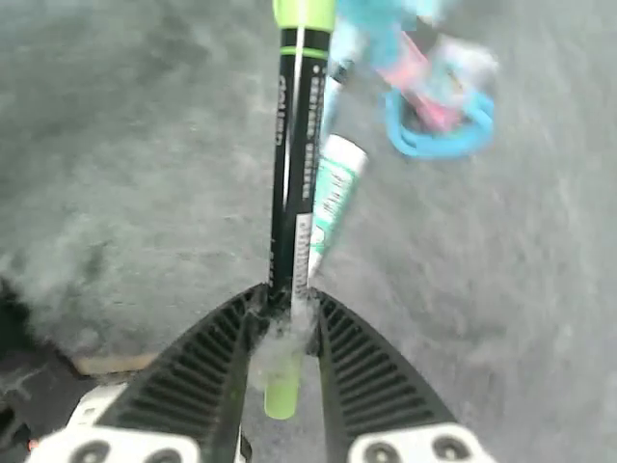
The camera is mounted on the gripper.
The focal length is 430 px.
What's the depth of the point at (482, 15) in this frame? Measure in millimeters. 245 millimeters.
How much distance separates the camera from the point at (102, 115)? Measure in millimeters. 227 millimeters.
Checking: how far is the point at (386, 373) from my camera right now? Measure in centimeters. 9.7 centimeters.
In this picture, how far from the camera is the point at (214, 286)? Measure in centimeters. 24.6 centimeters.
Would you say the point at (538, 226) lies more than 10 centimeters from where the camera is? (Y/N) Y.
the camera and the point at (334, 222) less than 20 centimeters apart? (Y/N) N.
